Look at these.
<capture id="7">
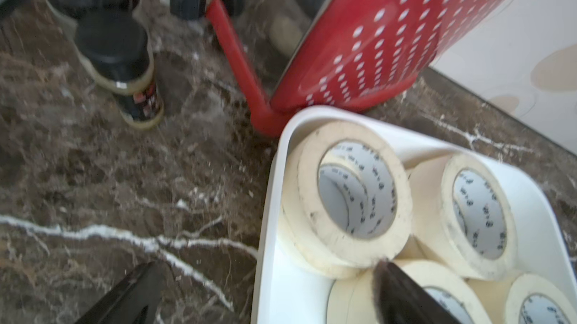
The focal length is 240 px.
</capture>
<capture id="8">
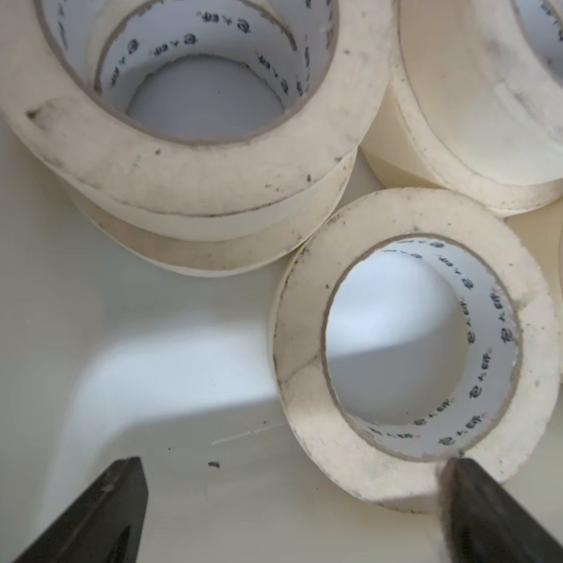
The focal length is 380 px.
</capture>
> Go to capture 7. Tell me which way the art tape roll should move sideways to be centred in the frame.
left
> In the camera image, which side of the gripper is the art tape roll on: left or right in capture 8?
right
